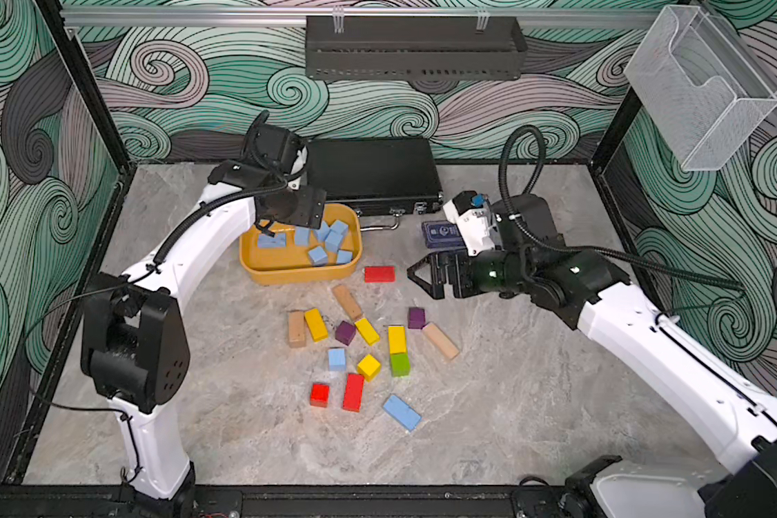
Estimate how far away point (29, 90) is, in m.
0.918
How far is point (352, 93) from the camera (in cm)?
113.5
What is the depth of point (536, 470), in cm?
79.8
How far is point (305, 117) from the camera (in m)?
1.184
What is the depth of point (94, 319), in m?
0.491
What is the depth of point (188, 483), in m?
0.669
